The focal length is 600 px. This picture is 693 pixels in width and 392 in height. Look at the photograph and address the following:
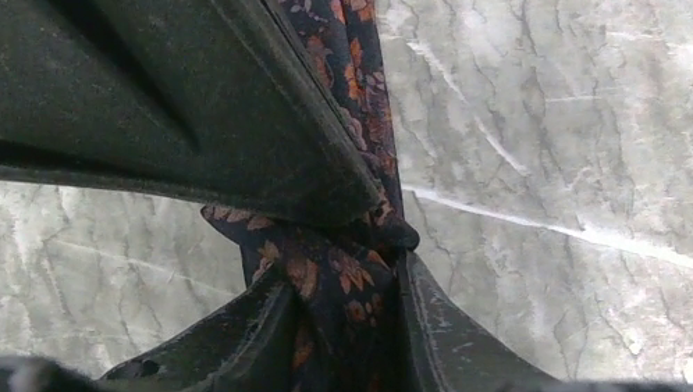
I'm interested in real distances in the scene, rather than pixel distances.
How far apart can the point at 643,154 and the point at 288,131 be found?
0.09m

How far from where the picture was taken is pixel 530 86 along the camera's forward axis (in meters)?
0.15

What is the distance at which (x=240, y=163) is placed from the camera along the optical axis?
113 millimetres

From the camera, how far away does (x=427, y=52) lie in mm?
161

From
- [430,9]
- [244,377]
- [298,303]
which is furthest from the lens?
[430,9]

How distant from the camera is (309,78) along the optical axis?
110 millimetres

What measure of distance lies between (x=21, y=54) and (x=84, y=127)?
15 mm

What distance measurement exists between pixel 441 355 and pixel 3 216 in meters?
0.15

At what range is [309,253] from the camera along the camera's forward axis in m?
0.13

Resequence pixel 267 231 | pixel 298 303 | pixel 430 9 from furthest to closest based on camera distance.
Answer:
pixel 430 9 > pixel 267 231 > pixel 298 303

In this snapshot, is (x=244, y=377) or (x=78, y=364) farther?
(x=78, y=364)

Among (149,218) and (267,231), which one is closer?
(267,231)

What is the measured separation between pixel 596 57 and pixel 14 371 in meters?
0.15

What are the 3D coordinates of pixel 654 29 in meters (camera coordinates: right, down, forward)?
(0.080, -0.043, 0.150)

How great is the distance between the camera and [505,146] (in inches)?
6.02

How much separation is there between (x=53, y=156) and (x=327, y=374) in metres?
0.07

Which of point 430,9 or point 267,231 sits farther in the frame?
point 430,9

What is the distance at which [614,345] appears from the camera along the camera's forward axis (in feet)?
0.46

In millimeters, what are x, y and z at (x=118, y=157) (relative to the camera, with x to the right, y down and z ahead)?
(-40, -7, 109)

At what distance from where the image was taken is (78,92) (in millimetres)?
101

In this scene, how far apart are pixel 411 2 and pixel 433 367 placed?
11.5 cm

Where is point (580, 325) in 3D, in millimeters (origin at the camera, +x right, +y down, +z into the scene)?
(57, 32, 143)

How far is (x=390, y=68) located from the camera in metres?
0.16
